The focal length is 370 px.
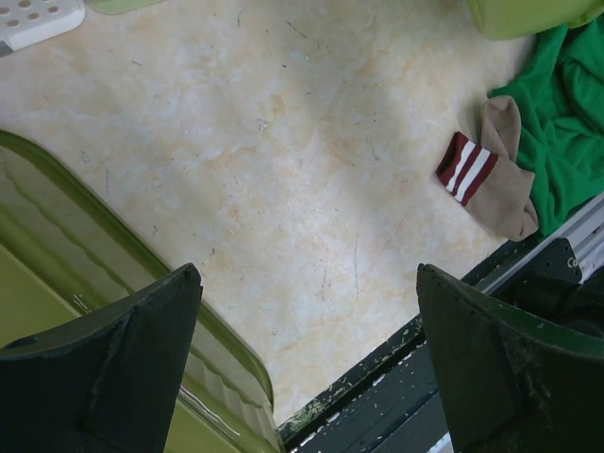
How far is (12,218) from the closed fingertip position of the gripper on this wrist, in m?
0.143

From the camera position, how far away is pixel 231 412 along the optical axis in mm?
211

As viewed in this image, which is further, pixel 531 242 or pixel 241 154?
pixel 531 242

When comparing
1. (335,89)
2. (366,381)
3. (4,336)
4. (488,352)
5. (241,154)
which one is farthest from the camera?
(366,381)

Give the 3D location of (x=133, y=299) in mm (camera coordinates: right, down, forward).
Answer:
(-50, 21, 106)

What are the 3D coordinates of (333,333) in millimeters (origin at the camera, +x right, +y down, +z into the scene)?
(28, 112, 387)

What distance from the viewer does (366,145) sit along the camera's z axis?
39.1 cm

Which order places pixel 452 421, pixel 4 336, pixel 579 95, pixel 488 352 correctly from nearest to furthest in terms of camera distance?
pixel 488 352 → pixel 452 421 → pixel 4 336 → pixel 579 95

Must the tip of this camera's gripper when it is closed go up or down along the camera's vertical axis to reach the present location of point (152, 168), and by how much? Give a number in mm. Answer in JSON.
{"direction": "up", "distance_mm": 70}

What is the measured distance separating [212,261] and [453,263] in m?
0.278

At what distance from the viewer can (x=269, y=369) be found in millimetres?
364

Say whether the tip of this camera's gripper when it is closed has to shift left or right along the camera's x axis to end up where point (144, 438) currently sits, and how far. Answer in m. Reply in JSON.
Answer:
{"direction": "left", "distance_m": 0.046}

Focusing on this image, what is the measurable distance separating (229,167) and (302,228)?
0.303ft

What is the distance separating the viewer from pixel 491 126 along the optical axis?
0.414 m

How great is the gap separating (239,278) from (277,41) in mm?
231

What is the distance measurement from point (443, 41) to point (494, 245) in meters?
0.252

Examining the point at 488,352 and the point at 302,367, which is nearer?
the point at 488,352

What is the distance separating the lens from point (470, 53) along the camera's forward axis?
17.06 inches

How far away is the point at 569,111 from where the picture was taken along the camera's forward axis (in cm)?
47.6

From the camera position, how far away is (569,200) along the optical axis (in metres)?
0.475

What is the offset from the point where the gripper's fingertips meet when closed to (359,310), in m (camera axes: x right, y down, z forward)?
(0.055, 0.071, 0.247)

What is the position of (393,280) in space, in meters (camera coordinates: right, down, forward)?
(0.096, 0.060, 0.409)

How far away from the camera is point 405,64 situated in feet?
1.323

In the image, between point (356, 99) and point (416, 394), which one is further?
point (416, 394)

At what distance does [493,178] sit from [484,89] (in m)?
0.112

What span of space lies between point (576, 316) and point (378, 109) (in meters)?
0.289

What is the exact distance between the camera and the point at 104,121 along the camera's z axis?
1.003 feet
